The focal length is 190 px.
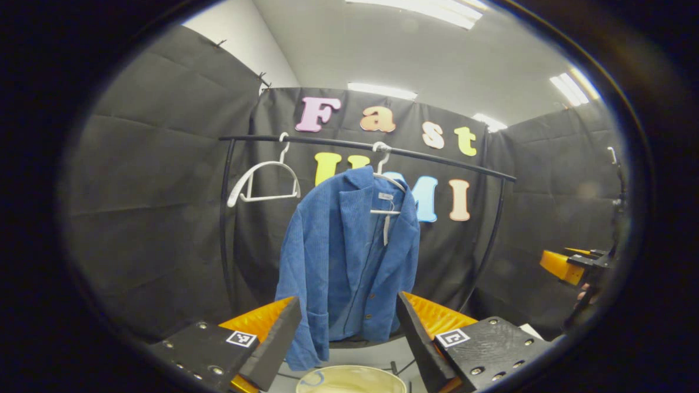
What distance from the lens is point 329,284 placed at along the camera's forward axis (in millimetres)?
424

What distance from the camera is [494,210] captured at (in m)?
0.888

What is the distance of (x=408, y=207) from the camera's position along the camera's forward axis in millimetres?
540

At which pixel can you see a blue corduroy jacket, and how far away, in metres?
(346, 258), 0.402 metres

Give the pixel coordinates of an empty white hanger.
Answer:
(264, 179)

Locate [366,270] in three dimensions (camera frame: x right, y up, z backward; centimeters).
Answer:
(5.4, -26.4, -54.6)

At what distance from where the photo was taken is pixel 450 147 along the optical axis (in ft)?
3.517

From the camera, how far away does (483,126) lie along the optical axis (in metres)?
1.058

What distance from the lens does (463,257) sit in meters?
1.075

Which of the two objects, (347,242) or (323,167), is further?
(323,167)

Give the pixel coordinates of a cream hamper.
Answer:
(350, 388)

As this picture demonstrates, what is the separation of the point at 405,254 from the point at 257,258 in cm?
97.8

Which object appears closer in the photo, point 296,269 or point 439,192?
point 296,269

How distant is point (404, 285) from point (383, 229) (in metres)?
0.255

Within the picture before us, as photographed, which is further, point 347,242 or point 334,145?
point 334,145

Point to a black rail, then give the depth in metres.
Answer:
(367,146), 0.495 metres

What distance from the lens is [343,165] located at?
3.858 feet

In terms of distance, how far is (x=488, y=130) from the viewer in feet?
3.394

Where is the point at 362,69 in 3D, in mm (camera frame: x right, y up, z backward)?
(209, 2092, -2124)

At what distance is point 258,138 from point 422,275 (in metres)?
1.244

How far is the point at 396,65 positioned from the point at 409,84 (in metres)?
0.470
